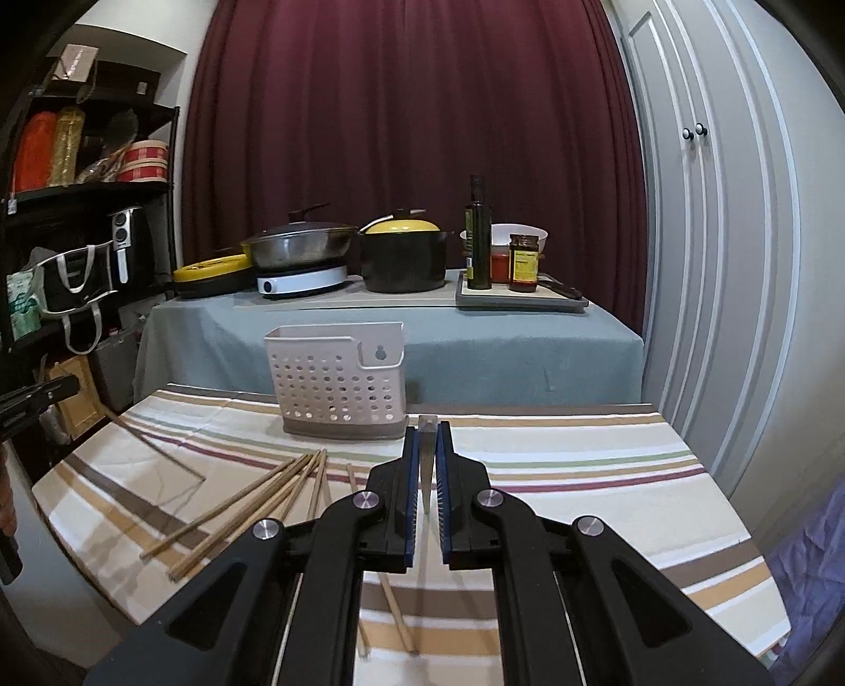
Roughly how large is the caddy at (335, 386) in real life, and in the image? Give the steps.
Real span ~ 16.0 cm
Opposite edges: (333, 324), (337, 438)
Span in pixels = sqrt((337 - 333)**2 + (438 - 324)**2) = 114 px
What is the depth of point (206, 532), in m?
0.246
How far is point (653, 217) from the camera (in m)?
0.811
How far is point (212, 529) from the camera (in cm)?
25.1
